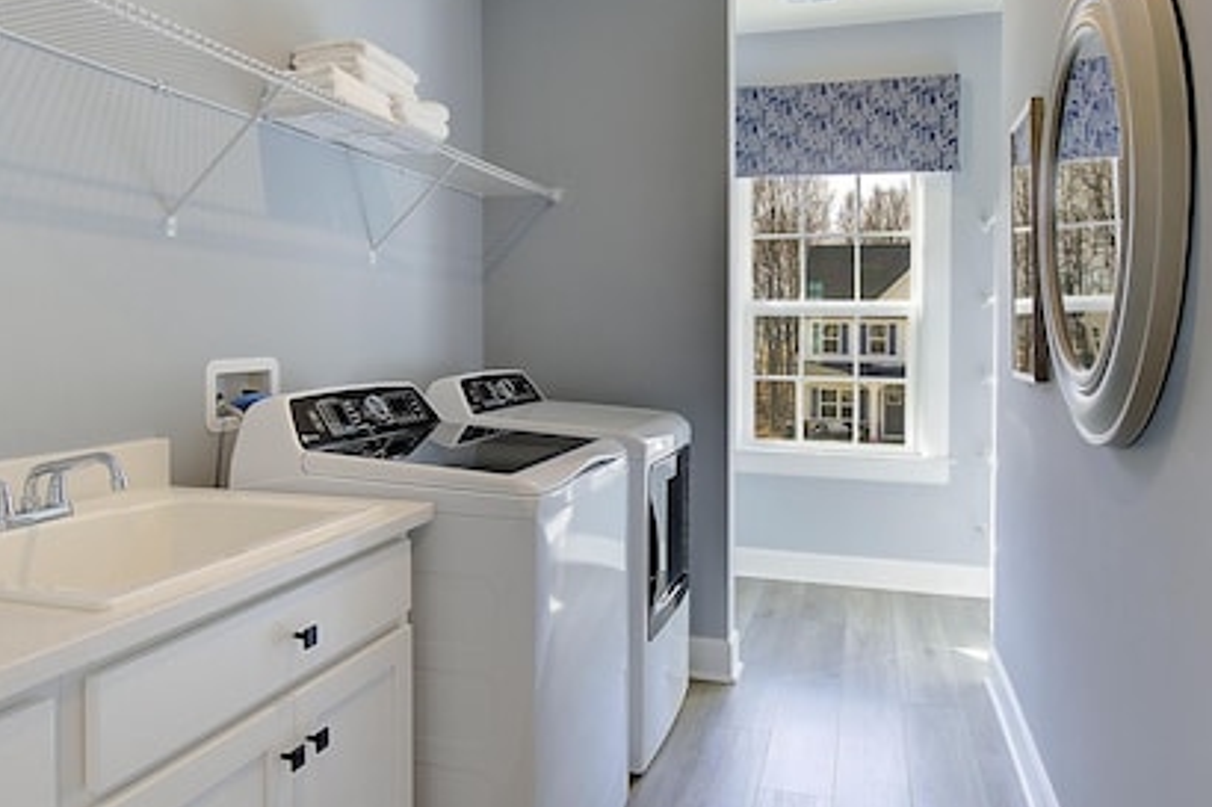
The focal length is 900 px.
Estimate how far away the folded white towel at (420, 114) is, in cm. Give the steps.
Endpoints: (391, 106), (450, 121)
Physical span ≈ 15.5 cm
Span in pixels = √((450 − 391)² + (121 − 106)²) = 61 px
Distance = focal length × physical span ÷ span in pixels = 900 × 15.5 ÷ 61 = 228.7 cm
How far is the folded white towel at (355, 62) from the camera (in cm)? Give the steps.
Endpoints: (292, 53), (421, 79)
Physical span ≈ 30.6 cm
Span in pixels = √((421 − 292)² + (79 − 53)²) = 132 px
Distance = focal length × physical span ÷ span in pixels = 900 × 30.6 ÷ 132 = 208.6 cm
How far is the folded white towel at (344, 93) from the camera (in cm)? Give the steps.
Endpoints: (301, 68), (395, 118)
Physical span ≈ 23.5 cm
Span in pixels = √((395 − 301)² + (118 − 68)²) = 106 px
Distance = focal length × physical span ÷ span in pixels = 900 × 23.5 ÷ 106 = 199.5 cm
